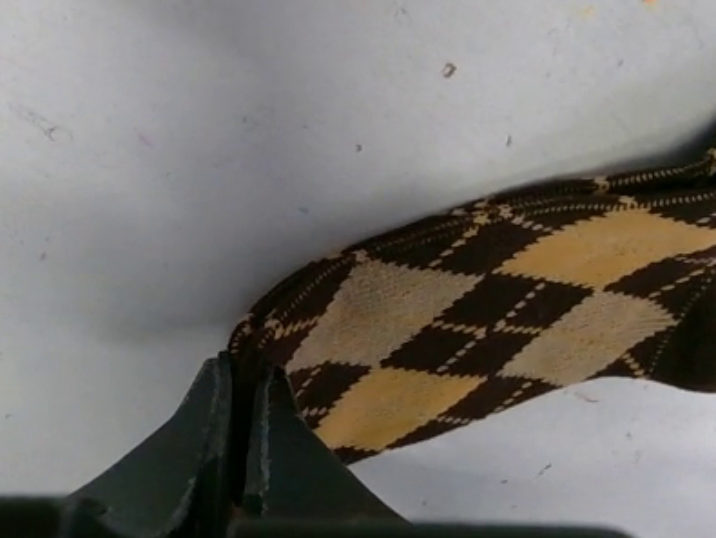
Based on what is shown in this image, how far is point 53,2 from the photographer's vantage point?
108 mm

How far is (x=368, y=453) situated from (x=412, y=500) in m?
0.053

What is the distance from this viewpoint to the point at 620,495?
0.985ft

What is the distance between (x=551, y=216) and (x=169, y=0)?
97 mm

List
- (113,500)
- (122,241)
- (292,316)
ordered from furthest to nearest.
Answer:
(292,316) → (122,241) → (113,500)

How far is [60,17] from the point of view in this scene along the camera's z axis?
11.0 centimetres

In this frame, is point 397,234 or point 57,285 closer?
point 57,285

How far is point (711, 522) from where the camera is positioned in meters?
0.355

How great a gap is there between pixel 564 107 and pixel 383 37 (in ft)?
0.158

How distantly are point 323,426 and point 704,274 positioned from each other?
0.108m

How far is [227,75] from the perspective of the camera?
126 mm

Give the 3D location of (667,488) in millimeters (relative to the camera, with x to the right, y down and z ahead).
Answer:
(130, 93, 311)

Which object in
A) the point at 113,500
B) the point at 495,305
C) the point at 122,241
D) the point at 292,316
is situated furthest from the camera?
the point at 495,305

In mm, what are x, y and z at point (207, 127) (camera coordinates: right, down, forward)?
(-28, -26, 131)

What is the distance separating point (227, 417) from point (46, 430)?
3.17 inches

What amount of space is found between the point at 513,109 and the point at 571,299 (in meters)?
0.059

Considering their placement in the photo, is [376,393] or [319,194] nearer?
[319,194]

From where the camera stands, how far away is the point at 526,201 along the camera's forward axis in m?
0.167

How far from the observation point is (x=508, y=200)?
0.553 ft

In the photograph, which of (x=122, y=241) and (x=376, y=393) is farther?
(x=376, y=393)

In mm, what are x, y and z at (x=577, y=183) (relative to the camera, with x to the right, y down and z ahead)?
(51, -20, 172)

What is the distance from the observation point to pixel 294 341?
0.542 feet

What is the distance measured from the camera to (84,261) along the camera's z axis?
5.48 inches
